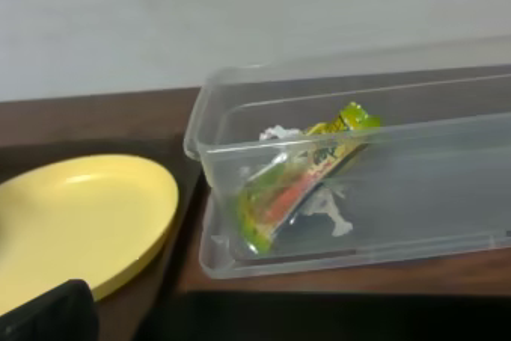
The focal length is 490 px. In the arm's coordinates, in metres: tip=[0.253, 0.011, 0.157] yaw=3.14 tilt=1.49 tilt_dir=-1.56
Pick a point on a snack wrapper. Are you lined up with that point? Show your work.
Snack wrapper: pixel (279, 187)
Going straight down, the gripper lands: below the image
Error right in the image ~ -0.045 m
Error up in the image ~ 0.211 m
Image right, in the arm's axes = (cos(yaw), sin(yaw)) = (cos(3.14), sin(3.14)) = (-1.000, 0.002)
Image up, in the arm's axes = (-sin(yaw), cos(yaw)) = (-0.002, -1.000)
Move = error right * image right + error up * image up = -0.045 * (-1.000, 0.002) + 0.211 * (-0.002, -1.000) = (0.045, -0.211) m
Goal = tip + move = (0.253, 0.011) + (0.045, -0.211) = (0.298, -0.200) m
Length of the move = sqrt(0.045**2 + (-0.211)**2) = 0.216 m
Lined up (within 0.02 m)? 0.216 >= 0.02, so no
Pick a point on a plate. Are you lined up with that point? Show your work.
Plate: pixel (71, 222)
Going straight down, the gripper lands: below the image
Error right in the image ~ -0.227 m
Error up in the image ~ 0.249 m
Image right, in the arm's axes = (cos(yaw), sin(yaw)) = (cos(3.14), sin(3.14)) = (-1.000, 0.002)
Image up, in the arm's axes = (-sin(yaw), cos(yaw)) = (-0.002, -1.000)
Move = error right * image right + error up * image up = -0.227 * (-1.000, 0.002) + 0.249 * (-0.002, -1.000) = (0.227, -0.249) m
Goal = tip + move = (0.253, 0.011) + (0.227, -0.249) = (0.480, -0.238) m
Length of the move = sqrt(0.227**2 + (-0.249)**2) = 0.337 m
Lined up (within 0.02 m)? 0.337 >= 0.02, so no
